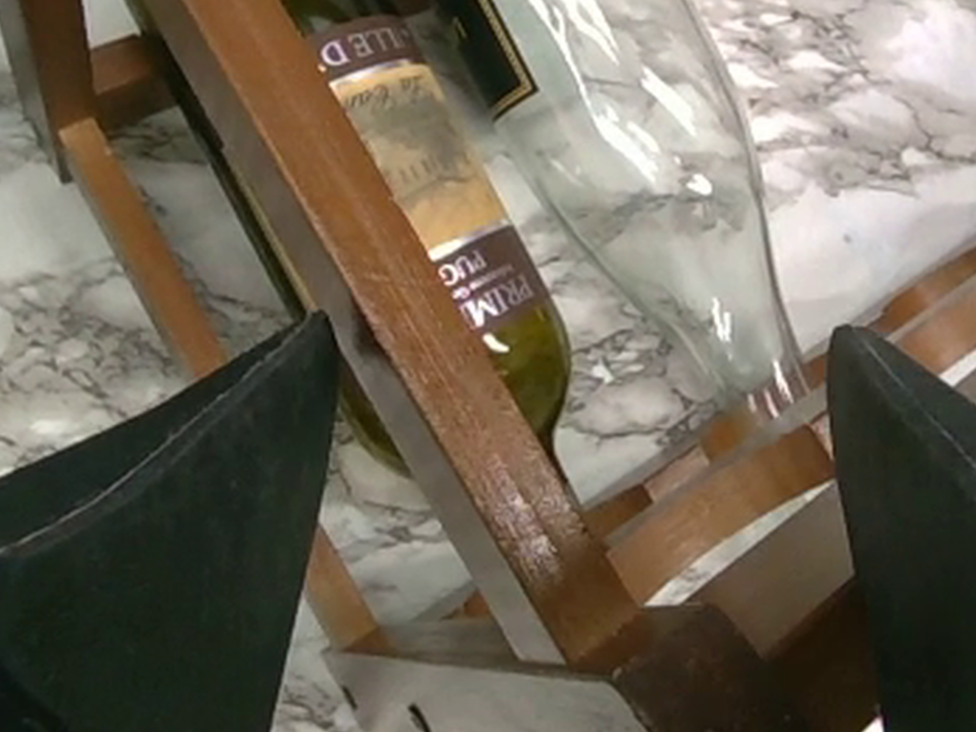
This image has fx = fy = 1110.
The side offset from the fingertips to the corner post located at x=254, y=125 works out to 1.7 inches to the left.
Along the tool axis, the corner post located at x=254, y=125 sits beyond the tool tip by 0.8 inches.
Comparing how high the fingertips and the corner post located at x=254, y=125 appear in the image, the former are lower.
